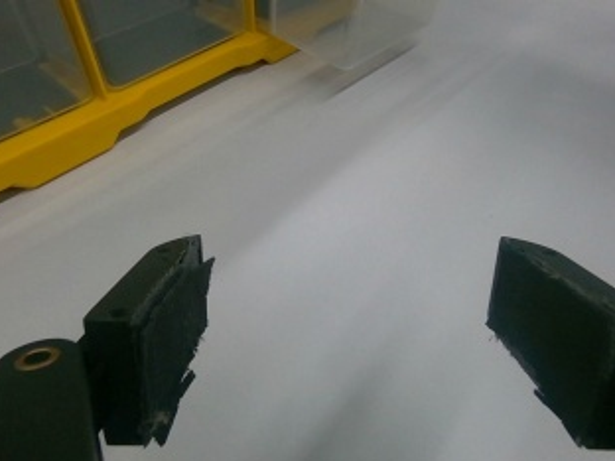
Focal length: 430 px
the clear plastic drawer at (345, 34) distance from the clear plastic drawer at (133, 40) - 0.13 m
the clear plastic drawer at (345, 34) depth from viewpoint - 0.27 m
